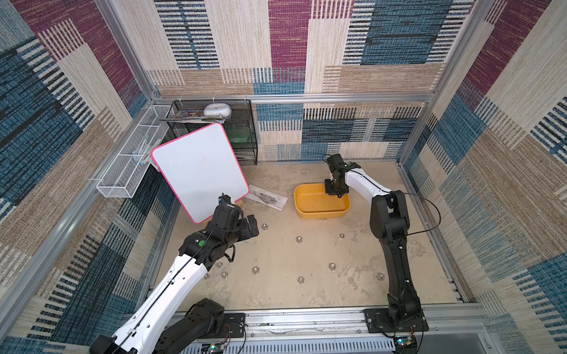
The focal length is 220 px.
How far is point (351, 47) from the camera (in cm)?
81.9
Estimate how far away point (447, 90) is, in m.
0.916
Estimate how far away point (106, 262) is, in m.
0.708
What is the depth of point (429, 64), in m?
0.877
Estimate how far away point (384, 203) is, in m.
0.621
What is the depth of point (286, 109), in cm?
102.6
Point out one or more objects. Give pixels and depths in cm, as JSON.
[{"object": "white round device", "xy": [220, 110], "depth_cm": 90.4}, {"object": "white wire basket", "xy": [123, 177], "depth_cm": 71.6}, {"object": "black mesh shelf rack", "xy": [235, 116], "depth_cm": 104.4}]
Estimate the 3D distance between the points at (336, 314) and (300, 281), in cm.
16.1
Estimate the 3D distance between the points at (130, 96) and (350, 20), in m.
0.828
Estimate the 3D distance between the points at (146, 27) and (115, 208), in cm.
61.7
